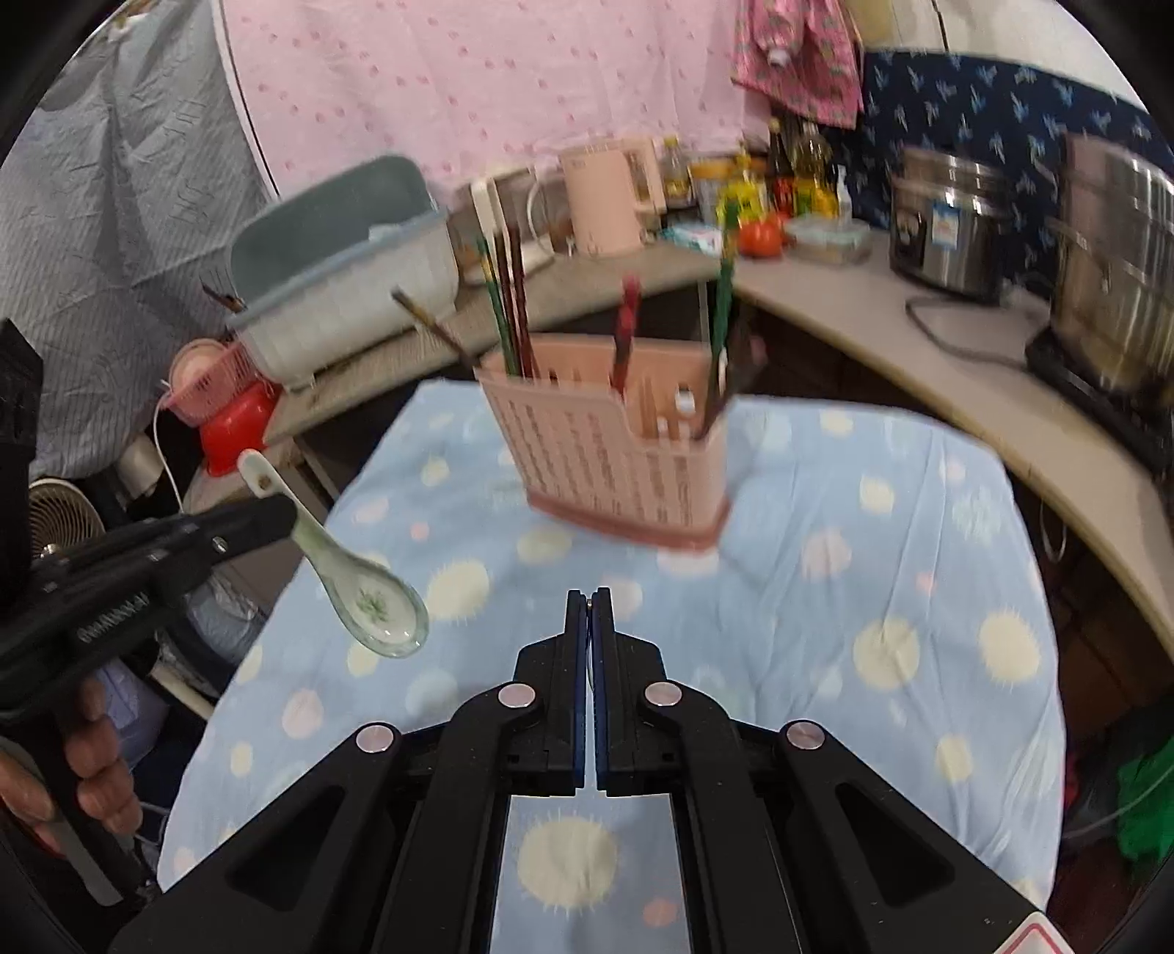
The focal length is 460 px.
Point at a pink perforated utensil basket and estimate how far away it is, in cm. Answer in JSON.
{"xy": [593, 465], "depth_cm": 33.6}
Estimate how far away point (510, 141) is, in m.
0.722
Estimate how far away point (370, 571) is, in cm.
19.2
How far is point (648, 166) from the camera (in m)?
0.671
